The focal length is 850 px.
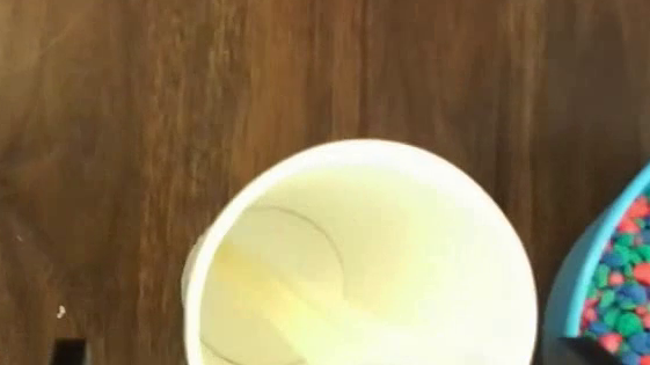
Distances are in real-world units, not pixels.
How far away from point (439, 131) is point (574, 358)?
193mm

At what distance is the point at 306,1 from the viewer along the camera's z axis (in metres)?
0.330

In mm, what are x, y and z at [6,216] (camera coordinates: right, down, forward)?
(-114, 11, 293)

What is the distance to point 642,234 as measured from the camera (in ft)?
1.182

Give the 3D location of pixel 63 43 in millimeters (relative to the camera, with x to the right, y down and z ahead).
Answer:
(-94, -51, 301)

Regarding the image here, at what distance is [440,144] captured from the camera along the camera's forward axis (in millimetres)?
345

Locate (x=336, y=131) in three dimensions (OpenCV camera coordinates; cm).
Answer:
(0.3, -1.9, 33.2)

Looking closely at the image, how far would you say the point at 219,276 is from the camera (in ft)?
1.010

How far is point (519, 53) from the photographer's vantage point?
356 millimetres

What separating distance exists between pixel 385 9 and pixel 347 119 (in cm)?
4.4

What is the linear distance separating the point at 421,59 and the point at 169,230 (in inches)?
4.59

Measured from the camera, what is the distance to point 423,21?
34.4cm

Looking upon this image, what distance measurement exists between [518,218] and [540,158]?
2.5cm

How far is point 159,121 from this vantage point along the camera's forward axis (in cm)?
31.1

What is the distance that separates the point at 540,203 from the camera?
35.7 cm

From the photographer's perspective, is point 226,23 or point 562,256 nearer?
point 226,23

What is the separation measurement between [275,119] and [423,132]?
2.31 inches

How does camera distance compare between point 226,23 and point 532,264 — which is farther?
point 532,264

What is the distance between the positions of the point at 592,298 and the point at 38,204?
0.214 m

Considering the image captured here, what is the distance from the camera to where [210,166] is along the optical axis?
0.317 metres
